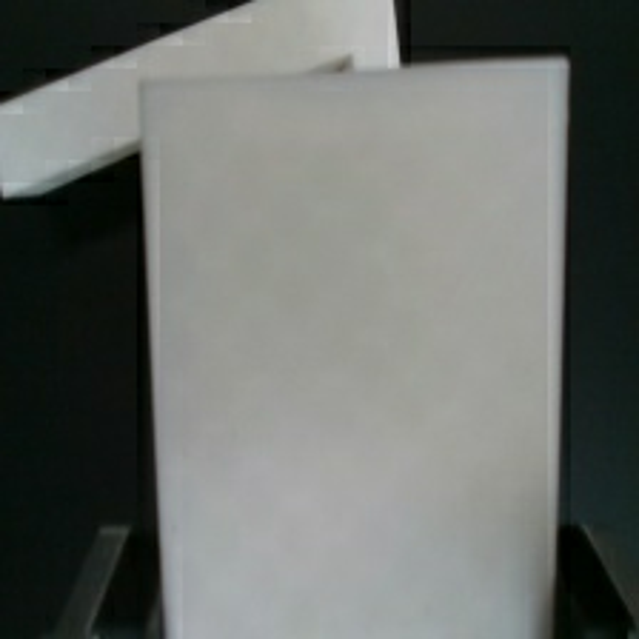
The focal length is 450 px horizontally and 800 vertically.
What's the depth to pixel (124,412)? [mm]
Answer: 230 mm from the camera.
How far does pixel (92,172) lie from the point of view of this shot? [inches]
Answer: Maybe 8.6 in.
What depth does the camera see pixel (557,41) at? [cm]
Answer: Estimated at 23.2 cm.
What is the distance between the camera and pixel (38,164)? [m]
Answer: Looks like 0.188 m.
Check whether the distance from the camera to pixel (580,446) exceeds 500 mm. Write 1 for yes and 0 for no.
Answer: 0
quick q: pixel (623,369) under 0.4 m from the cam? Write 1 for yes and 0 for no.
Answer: 1
